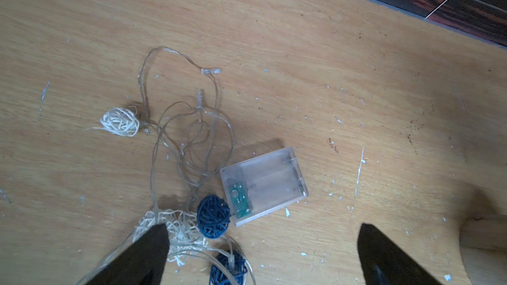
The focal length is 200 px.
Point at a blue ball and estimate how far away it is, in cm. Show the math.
Pixel: (212, 215)
Endpoints: (196, 216), (230, 216)
Size in pixels = 230 - 196 = 34 px
True size ~ 2.8 cm
Distance = focal length * true size / size in pixels = 200 * 2.8 / 34 = 16.5 cm
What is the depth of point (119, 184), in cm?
18.2
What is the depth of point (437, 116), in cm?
29.5
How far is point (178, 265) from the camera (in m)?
0.172
